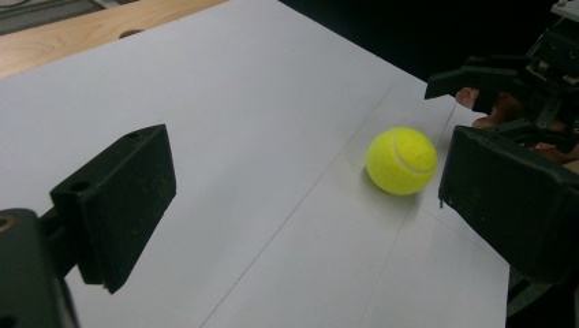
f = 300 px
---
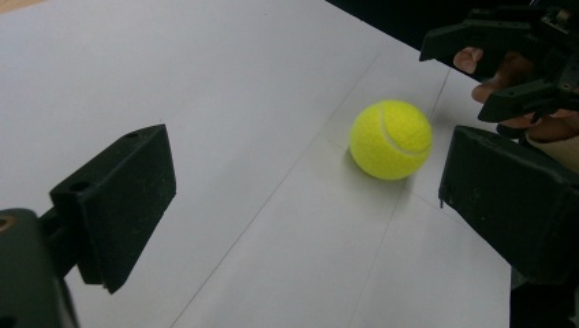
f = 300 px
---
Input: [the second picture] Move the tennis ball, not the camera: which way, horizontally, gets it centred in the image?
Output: Left.
